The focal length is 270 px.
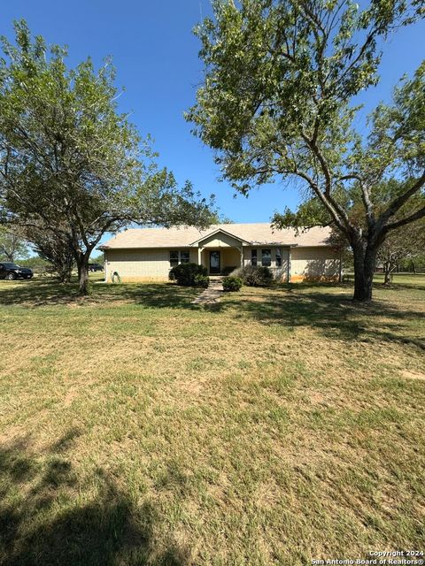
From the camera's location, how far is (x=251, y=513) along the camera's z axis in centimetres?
205

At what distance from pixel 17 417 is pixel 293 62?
917 cm

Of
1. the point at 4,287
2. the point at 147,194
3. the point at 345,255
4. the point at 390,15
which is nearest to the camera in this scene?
the point at 390,15

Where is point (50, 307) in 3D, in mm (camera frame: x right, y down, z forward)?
(-6173, 930, 10125)

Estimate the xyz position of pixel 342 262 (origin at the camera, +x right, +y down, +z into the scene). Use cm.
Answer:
(1043, -167, 2131)

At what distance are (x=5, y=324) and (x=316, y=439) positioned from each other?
8.53 metres

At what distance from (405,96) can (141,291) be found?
14.7m

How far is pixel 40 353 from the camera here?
5.36 metres

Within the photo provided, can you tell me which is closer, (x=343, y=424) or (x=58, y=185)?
(x=343, y=424)

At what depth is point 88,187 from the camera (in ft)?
33.2

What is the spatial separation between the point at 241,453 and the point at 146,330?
189 inches

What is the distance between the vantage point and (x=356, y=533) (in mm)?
1907

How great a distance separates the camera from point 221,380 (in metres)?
4.20

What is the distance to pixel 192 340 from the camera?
6195mm

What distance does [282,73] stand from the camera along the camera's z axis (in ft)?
20.8

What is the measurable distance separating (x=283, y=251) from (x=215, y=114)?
14.5 metres

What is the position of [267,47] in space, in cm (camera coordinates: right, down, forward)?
(141, -601, 675)

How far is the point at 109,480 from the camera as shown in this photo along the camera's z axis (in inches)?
92.0

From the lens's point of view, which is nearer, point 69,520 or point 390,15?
point 69,520

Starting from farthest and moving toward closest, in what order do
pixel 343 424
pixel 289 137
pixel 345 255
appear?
pixel 345 255, pixel 289 137, pixel 343 424

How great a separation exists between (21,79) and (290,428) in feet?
34.4

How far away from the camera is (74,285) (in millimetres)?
18016
